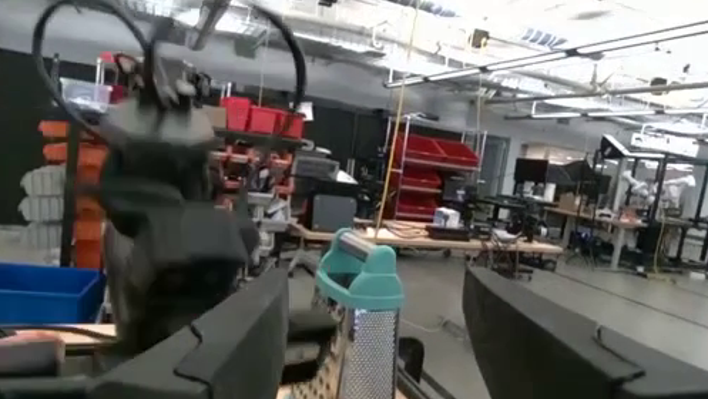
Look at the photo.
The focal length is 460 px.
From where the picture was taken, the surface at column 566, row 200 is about 554 cm away.
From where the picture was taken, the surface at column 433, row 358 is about 285 cm away.
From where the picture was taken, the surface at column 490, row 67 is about 538 cm away.
